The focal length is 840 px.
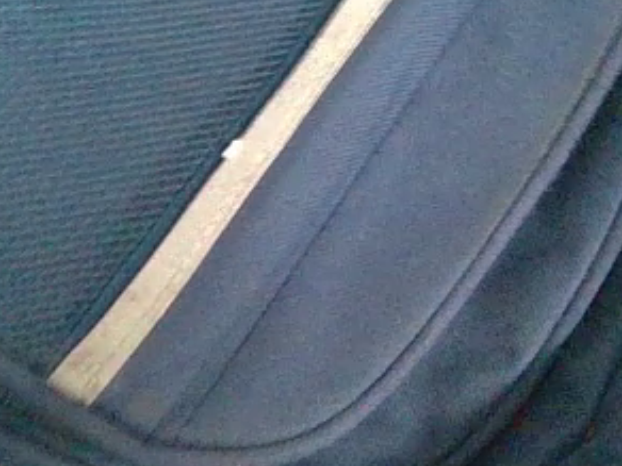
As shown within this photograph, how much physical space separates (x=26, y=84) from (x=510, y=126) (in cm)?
10.3

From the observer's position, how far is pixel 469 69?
18.7 cm

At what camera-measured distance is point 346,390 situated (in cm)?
17.2

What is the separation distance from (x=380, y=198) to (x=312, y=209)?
0.015m

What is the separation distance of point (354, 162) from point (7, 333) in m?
0.077

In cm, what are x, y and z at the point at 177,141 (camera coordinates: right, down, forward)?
(-2.7, -1.8, 16.9)

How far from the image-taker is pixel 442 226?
180mm

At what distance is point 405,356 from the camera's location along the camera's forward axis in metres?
0.177

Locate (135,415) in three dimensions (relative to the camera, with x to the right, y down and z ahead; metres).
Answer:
(-0.034, 0.035, 0.160)

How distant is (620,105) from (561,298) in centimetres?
5.0

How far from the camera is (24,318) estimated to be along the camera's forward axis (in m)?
0.159

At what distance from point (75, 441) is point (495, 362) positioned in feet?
0.303

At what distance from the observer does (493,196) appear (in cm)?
18.4

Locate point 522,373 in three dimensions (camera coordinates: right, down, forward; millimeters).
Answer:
(48, 32, 192)

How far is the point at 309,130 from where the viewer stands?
176 millimetres

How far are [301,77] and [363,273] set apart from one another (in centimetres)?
4.4

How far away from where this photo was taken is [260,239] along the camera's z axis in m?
0.168

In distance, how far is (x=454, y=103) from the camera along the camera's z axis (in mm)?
185
